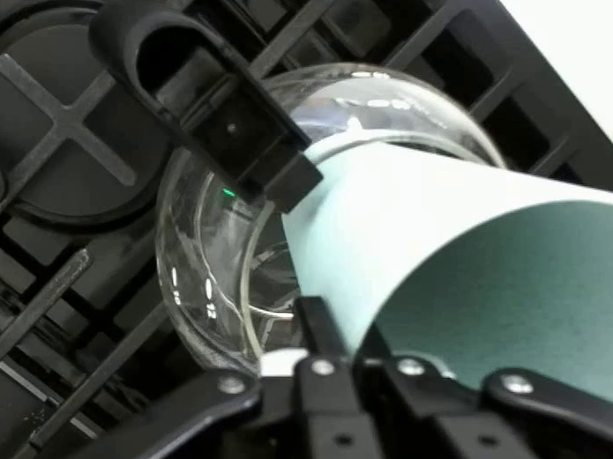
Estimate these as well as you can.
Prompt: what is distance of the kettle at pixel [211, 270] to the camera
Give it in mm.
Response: 264 mm

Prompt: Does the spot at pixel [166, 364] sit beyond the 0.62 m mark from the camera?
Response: No

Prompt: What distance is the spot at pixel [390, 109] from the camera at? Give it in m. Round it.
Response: 0.24 m

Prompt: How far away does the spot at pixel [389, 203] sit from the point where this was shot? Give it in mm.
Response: 171 mm

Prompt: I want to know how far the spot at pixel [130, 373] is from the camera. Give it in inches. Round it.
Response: 15 in

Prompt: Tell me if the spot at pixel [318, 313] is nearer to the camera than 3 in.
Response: No

